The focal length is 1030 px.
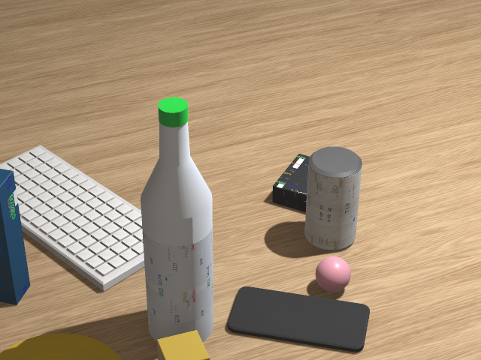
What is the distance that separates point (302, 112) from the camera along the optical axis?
1.588 metres

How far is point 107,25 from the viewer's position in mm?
1820

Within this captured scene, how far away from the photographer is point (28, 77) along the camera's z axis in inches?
65.71

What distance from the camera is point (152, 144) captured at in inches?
59.53

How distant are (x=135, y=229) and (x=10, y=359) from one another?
257mm

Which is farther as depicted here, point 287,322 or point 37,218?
point 37,218

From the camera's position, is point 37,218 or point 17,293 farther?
point 37,218

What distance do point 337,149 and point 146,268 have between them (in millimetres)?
304

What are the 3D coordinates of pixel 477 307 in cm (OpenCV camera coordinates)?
(28.3, 15.3, 122.9)

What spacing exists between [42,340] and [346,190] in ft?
1.320

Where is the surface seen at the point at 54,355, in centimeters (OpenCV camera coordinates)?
(-20.8, 19.7, 114.9)

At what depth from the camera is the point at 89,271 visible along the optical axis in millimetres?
1258

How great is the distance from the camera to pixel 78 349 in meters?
1.152

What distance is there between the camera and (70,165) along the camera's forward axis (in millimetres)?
1442

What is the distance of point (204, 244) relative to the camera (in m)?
1.100

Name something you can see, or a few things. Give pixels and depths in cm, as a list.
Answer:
- phone (300, 319): 119.9 cm
- ball (333, 274): 122.3 cm

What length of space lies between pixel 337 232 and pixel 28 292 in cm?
38.8

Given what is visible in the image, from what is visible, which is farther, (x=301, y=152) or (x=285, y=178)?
(x=301, y=152)
